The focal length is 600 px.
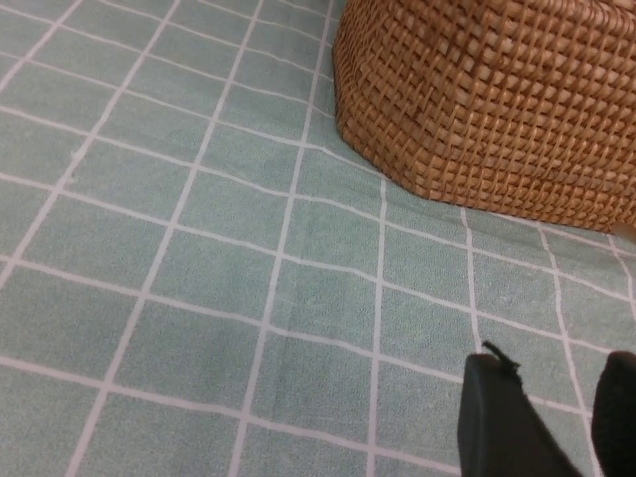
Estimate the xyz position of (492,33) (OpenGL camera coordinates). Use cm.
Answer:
(7.6, 8.9, -26.2)

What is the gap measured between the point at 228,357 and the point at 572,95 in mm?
198

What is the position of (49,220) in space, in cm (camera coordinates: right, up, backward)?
(-10.7, 0.7, -24.1)

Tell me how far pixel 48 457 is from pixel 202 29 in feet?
0.915

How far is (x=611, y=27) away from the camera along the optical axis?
0.260 m

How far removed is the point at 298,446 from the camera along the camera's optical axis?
0.680 feet

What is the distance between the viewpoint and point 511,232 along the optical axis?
332 millimetres

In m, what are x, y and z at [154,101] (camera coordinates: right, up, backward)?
(-0.085, 0.071, -0.314)

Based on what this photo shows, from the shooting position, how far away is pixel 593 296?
12.38 inches

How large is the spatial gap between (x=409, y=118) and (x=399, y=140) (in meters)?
0.014

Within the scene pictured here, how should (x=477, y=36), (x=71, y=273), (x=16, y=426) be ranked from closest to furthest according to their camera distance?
1. (x=16, y=426)
2. (x=71, y=273)
3. (x=477, y=36)

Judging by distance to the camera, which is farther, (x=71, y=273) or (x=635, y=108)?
(x=635, y=108)

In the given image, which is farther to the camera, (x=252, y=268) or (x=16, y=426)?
(x=252, y=268)

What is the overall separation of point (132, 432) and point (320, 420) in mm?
65

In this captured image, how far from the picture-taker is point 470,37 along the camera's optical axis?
267 mm

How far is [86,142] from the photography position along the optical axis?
0.278 metres

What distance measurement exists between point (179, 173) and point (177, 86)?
0.232 feet

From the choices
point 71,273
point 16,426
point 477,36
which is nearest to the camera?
point 16,426

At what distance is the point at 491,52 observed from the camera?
26.6 centimetres

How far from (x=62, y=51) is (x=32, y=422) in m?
0.210

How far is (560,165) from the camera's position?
1.023 feet

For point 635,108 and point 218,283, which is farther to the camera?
point 635,108

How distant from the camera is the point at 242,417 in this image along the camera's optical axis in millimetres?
209
